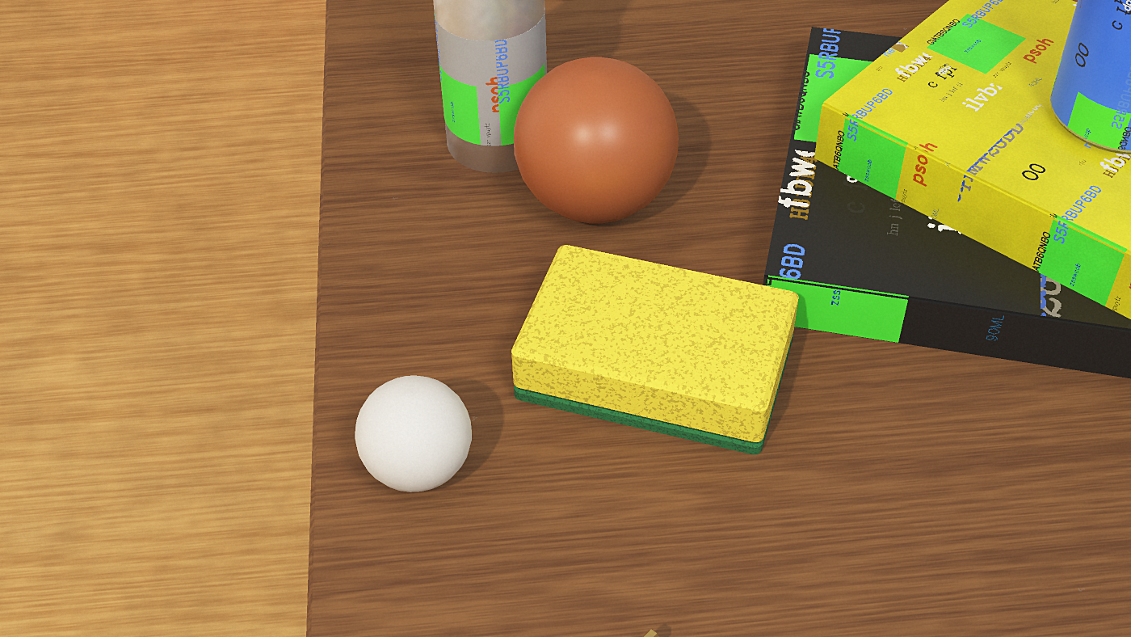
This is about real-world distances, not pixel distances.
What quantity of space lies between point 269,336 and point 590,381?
4.005 ft

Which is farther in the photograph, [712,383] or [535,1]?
[535,1]

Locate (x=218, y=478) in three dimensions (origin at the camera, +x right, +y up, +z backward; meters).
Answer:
(-0.375, -0.172, -1.520)

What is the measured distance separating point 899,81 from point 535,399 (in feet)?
0.646

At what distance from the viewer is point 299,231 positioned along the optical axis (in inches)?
70.49

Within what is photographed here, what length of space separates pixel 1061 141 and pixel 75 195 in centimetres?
155.5

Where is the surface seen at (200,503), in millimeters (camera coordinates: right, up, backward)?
(-388, -196, -1497)

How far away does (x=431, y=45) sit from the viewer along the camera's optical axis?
0.674m

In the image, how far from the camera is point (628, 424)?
508 millimetres

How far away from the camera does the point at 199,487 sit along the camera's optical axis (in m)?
1.512

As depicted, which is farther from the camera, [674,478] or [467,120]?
[467,120]

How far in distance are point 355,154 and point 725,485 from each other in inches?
9.26

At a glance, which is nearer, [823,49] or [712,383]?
[712,383]

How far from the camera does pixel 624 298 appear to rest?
0.517 metres

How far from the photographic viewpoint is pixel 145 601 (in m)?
1.413

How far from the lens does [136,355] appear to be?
1647 millimetres

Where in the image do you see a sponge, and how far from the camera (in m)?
(656, 348), 0.500 m

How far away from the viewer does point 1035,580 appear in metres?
0.462
